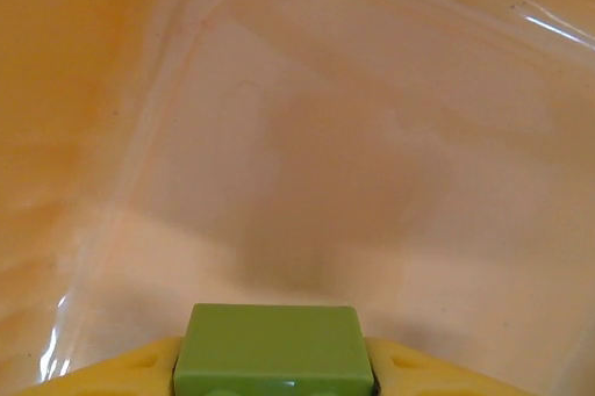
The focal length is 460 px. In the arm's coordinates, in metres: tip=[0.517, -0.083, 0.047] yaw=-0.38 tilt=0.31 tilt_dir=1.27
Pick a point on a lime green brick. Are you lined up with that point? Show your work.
Lime green brick: pixel (273, 360)
Spot straight below the gripper: (273, 361)
Gap right in the image ≈ 0.001 m
Gap up in the image ≈ 0.010 m
Image right, in the arm's axes = (cos(yaw), sin(yaw)) = (cos(-0.38), sin(-0.38)) = (0.929, -0.371)
Image up, in the arm's axes = (-sin(yaw), cos(yaw)) = (0.371, 0.929)
Move = gap right × image right + gap up × image up = 0.001 × (0.929, -0.371) + 0.010 × (0.371, 0.929) = (0.005, 0.009) m
Target = tip + move = (0.517, -0.083) + (0.005, 0.009) = (0.522, -0.074) m
Distance to move = √(0.005² + 0.009²) = 0.010 m
Lined up (within 0.02 m)? 0.010 < 0.02, so yes
